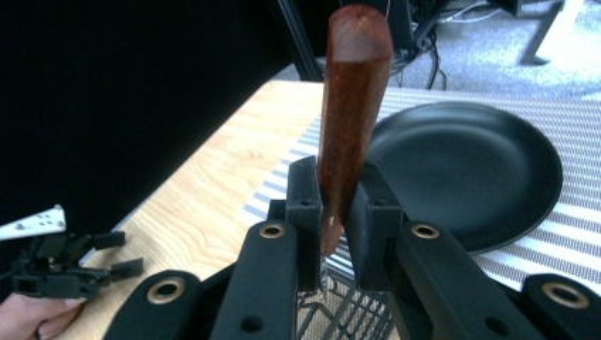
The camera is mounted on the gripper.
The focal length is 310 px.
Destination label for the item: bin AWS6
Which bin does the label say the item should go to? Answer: The label says it should go to bin AWS6.
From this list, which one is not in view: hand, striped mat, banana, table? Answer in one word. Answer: Banana
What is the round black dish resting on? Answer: It is resting on a striped mat.
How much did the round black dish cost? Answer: I can't tell its price from a photo.
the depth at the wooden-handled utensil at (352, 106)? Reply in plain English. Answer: Close to 6.5 centimetres.
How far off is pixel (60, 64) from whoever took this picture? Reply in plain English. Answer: Roughly 82.7 centimetres.
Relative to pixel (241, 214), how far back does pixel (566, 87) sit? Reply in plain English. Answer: Around 66.9 centimetres, I think.
